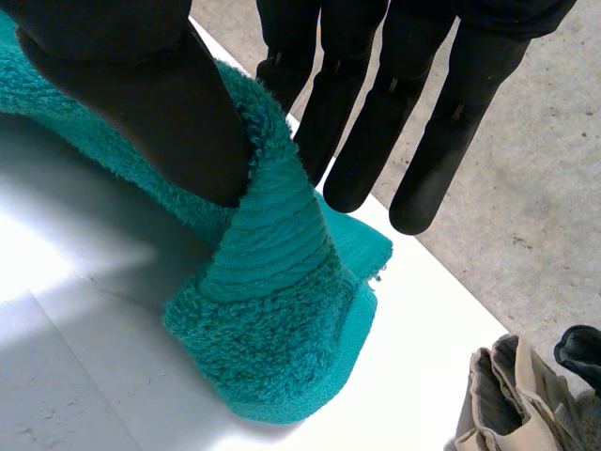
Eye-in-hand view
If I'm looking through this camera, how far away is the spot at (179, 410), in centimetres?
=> I'd say 13.8cm.
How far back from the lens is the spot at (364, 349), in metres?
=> It's about 0.250m away.
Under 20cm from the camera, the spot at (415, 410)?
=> no
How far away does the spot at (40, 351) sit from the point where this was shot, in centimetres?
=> 12.2cm.
